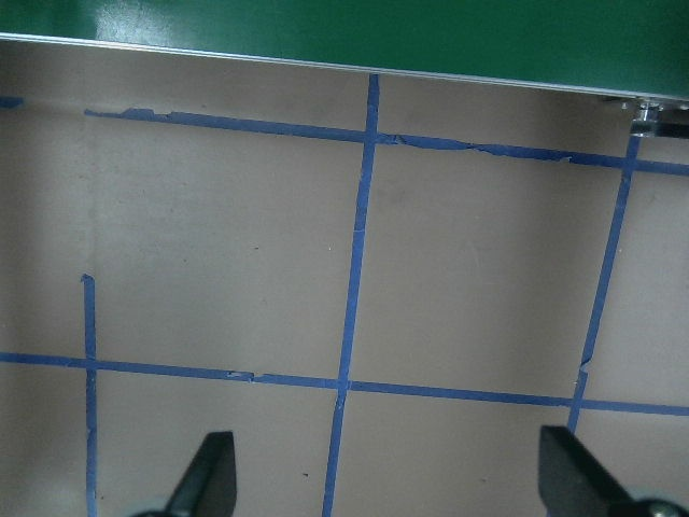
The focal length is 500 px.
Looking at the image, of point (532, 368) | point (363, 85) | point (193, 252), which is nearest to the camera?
point (363, 85)

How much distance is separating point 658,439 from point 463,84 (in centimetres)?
41.2

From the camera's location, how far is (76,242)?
45.8 cm

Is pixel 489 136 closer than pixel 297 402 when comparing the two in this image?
Yes

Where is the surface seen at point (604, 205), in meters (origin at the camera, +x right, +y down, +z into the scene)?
(0.238, -0.051, 0.459)

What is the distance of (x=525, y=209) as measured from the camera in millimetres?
459

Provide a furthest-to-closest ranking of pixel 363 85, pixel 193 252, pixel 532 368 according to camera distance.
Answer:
pixel 532 368 → pixel 193 252 → pixel 363 85

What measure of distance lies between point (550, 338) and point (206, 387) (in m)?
0.340

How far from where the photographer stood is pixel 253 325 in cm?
47.8

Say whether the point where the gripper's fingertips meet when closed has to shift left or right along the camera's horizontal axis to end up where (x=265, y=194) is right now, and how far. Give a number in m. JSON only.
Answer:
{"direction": "left", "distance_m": 0.085}

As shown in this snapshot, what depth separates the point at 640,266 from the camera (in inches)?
18.62

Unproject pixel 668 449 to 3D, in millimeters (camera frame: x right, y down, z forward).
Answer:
(335, 197, 517)

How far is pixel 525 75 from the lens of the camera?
36.5 cm

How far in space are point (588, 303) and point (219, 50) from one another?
15.58 inches

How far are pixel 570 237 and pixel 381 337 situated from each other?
200 mm

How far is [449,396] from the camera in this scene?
1.636ft

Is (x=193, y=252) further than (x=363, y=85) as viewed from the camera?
Yes

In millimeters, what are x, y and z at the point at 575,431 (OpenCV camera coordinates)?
(235, 175, 510)

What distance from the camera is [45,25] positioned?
35.2 cm

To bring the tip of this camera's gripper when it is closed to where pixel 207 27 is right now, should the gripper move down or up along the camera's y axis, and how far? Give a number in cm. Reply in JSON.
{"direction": "up", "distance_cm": 22.3}

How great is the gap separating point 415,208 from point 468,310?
0.113 m

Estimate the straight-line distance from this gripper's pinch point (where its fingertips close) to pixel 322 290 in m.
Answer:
0.315

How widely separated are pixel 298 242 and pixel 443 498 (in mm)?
309

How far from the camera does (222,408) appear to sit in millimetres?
496

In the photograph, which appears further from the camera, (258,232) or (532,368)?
(532,368)

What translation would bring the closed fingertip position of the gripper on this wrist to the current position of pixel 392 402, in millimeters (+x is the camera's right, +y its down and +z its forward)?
(34, 84, 338)

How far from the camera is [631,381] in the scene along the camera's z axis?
0.499 metres
